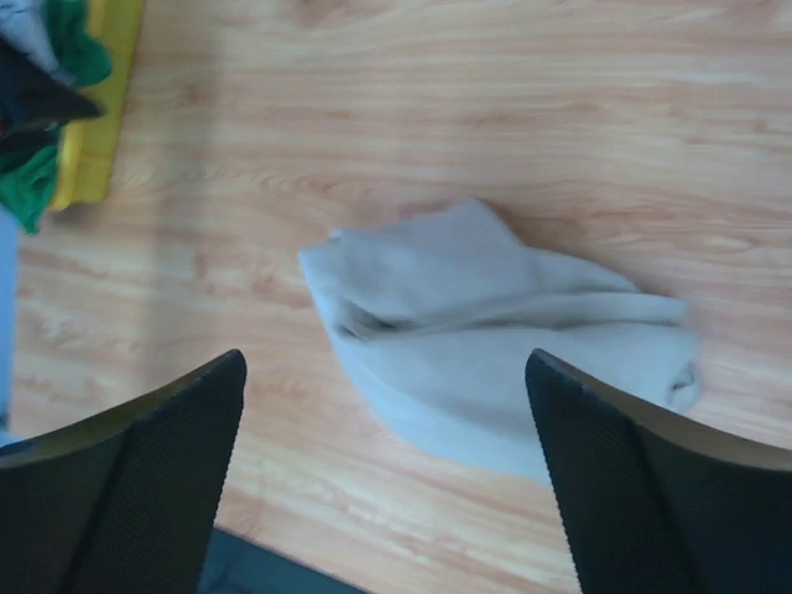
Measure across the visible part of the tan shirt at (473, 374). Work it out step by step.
True span ≈ 18.8 cm
Endpoints: (435, 453), (536, 249)
Apparent span = √((536 - 435)² + (453 - 249)²) = 228 px
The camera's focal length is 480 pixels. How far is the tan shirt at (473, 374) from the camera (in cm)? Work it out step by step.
Distance = focal length × true span / apparent span = 480 × 18.8 / 228 = 39.6 cm
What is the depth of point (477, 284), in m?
0.374
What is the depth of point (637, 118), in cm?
34.5
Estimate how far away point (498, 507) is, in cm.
40.0
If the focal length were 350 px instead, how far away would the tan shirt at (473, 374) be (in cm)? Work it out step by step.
Distance = focal length × true span / apparent span = 350 × 18.8 / 228 = 28.9 cm
